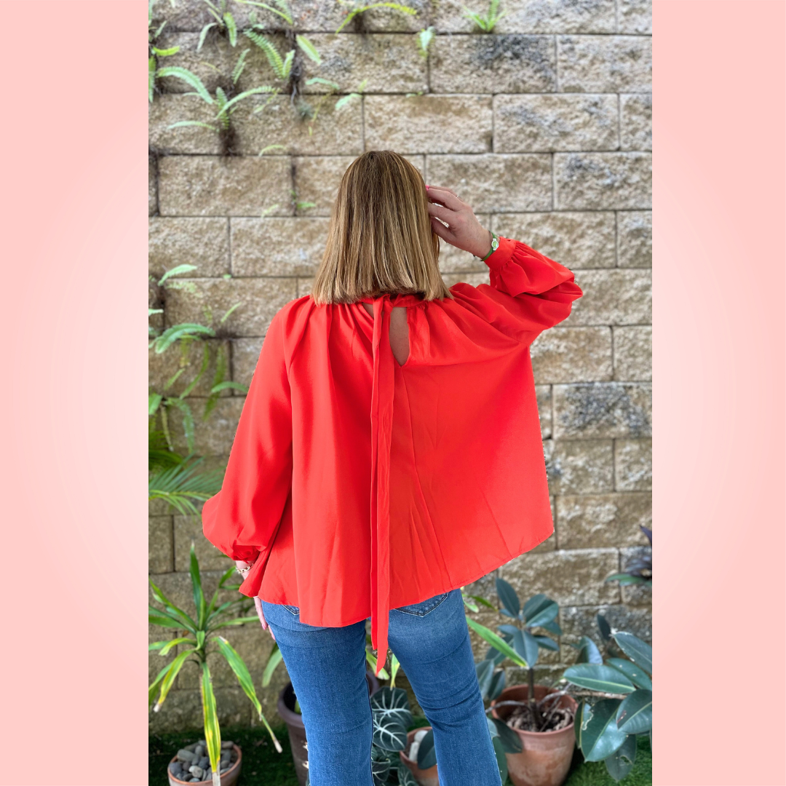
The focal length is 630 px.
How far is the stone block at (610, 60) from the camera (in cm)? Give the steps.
Endpoints: (557, 63), (651, 63)
Real size ≈ 33.6 cm
Apparent size = 651 − 557 = 94 px
Depth = focal length × real size ÷ apparent size = 630 × 33.6 ÷ 94 = 225.2 cm
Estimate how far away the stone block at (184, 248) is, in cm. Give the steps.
Endpoints: (148, 246), (228, 246)
Real size ≈ 28.2 cm
Apparent size = 228 − 148 = 80 px
Depth = focal length × real size ÷ apparent size = 630 × 28.2 ÷ 80 = 222.1 cm
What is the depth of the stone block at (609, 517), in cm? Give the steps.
Endpoints: (556, 521), (651, 517)
Real size ≈ 36.3 cm
Apparent size = √((651 − 556)² + (521 − 517)²) = 95 px
Depth = focal length × real size ÷ apparent size = 630 × 36.3 ÷ 95 = 240.7 cm
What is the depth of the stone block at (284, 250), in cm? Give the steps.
Endpoints: (231, 247), (325, 247)
Real size ≈ 33.8 cm
Apparent size = 325 − 231 = 94 px
Depth = focal length × real size ÷ apparent size = 630 × 33.8 ÷ 94 = 226.5 cm
